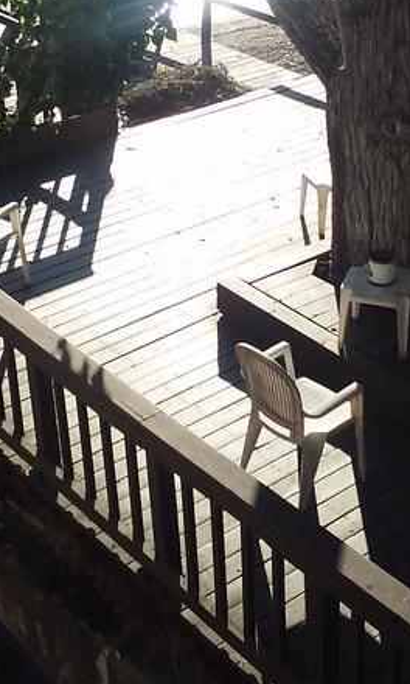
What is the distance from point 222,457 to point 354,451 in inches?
75.7

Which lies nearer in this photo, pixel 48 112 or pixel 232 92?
pixel 48 112

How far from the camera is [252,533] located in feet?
12.5

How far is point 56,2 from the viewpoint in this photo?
5377 mm

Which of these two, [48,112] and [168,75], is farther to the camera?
[168,75]

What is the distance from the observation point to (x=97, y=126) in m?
8.83

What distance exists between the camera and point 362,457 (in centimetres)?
534

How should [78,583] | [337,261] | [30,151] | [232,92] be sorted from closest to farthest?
[78,583] < [337,261] < [30,151] < [232,92]

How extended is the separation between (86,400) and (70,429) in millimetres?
1638

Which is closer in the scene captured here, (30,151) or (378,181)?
(378,181)

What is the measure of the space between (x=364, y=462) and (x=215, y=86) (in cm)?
641

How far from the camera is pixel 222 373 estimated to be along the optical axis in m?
6.16

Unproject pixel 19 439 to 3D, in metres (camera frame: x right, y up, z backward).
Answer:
(-0.72, -0.37, -4.86)

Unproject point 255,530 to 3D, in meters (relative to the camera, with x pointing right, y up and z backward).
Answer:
(0.15, -0.55, -3.67)

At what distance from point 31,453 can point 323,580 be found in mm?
1678

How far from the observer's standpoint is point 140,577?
15.0 ft

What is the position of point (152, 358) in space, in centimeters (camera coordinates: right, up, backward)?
(-26, -8, -631)

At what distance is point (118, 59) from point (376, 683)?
3.12 metres

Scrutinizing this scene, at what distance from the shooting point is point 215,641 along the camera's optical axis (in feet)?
14.3

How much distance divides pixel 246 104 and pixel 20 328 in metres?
5.64

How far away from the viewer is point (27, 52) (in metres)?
5.58

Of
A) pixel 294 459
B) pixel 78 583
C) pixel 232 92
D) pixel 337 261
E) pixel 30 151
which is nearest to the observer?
pixel 78 583

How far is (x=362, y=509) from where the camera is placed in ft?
17.2
